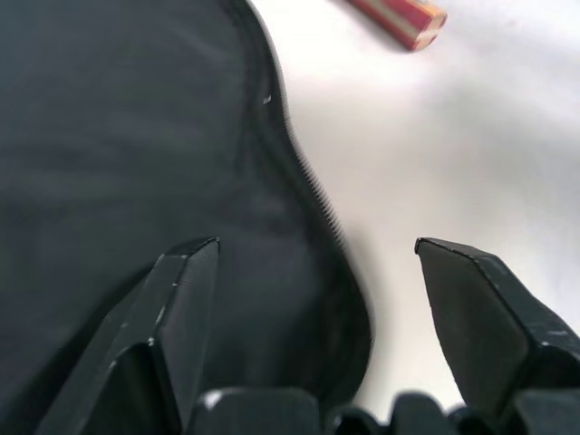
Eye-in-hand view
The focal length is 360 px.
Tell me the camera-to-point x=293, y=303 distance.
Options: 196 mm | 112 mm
112 mm

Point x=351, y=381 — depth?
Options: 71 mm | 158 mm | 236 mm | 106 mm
106 mm

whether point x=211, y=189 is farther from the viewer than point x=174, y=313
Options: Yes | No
Yes

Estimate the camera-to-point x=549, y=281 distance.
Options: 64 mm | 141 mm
141 mm

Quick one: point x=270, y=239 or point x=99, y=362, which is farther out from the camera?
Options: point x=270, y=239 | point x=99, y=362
point x=270, y=239

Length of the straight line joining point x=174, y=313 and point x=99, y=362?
14 mm

